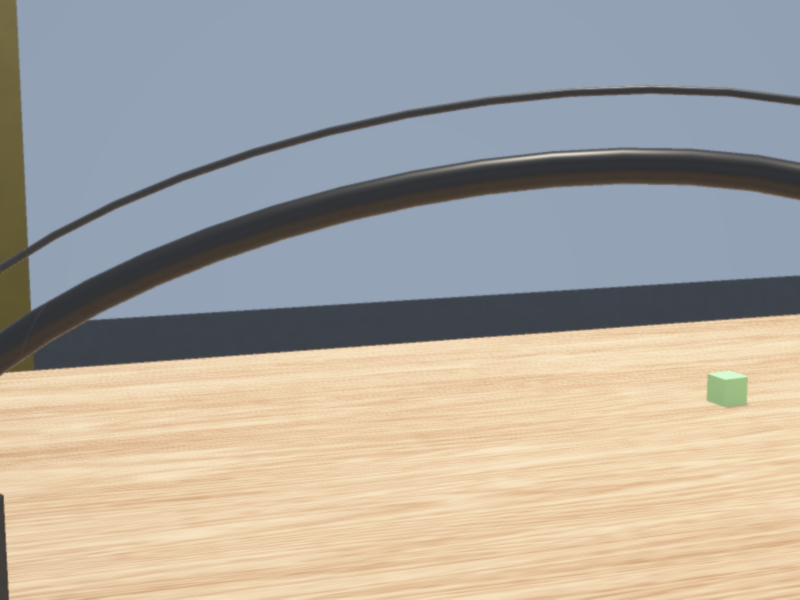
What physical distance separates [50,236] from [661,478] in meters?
0.350

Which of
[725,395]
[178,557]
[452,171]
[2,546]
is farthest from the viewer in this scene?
[725,395]

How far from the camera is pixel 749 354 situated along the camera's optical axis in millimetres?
1024

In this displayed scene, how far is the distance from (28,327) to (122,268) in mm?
38

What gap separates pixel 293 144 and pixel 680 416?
405 millimetres

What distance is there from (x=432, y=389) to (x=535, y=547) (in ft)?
0.978

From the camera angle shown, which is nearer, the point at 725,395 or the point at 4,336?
the point at 4,336

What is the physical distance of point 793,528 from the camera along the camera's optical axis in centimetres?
65.4

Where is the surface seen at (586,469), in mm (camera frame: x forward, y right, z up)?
(746, 98, -89)

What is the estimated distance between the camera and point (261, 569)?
603 millimetres

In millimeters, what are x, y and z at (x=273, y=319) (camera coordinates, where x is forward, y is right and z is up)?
(4905, -439, -68)

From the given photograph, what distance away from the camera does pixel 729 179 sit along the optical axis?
477 mm

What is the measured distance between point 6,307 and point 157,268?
1987 mm

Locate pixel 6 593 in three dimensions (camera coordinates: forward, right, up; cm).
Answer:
(54.2, -15.1, -11.3)

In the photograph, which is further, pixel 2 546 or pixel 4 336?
pixel 2 546

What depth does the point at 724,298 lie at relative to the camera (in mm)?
5307

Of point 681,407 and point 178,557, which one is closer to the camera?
point 178,557

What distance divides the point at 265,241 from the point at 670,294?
502.2 centimetres

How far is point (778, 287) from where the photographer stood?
218.46 inches

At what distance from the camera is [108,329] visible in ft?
15.531

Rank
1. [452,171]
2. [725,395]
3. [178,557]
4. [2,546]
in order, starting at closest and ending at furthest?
[452,171], [2,546], [178,557], [725,395]

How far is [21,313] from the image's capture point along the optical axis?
2.397 meters

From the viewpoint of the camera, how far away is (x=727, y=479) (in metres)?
0.728
